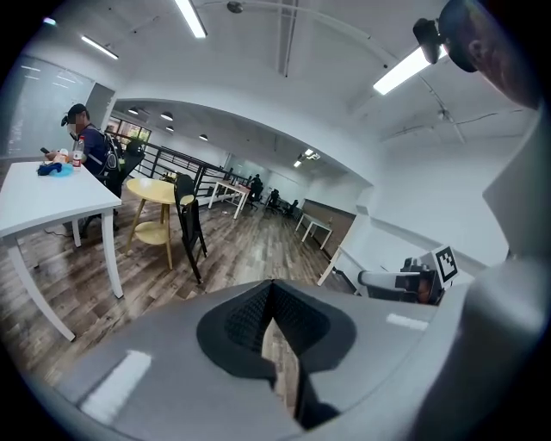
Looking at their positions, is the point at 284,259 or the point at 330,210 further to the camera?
the point at 330,210

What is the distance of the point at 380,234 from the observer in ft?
6.833

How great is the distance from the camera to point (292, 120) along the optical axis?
2135 millimetres

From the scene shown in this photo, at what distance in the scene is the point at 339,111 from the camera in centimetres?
208.7

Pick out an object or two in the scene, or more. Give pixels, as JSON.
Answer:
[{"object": "chair", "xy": [190, 225]}]

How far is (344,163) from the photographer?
2.287 meters

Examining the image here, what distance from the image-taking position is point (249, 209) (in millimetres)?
4879

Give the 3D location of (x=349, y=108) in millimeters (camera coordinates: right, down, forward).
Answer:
(1612, -2243, 1967)

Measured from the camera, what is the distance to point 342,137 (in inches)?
86.85

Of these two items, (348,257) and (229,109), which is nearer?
(348,257)

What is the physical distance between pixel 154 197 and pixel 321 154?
2.707 m

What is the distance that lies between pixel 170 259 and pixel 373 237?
10.763ft

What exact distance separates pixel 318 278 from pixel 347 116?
3.353m

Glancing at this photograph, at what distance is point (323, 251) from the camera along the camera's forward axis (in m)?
3.838

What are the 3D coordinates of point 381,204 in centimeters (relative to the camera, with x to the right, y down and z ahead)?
(225.4, -26.4, 218.8)

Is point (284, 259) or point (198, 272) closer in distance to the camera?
point (198, 272)

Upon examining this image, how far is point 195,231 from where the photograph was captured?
1301 millimetres

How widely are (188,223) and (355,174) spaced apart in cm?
299.9
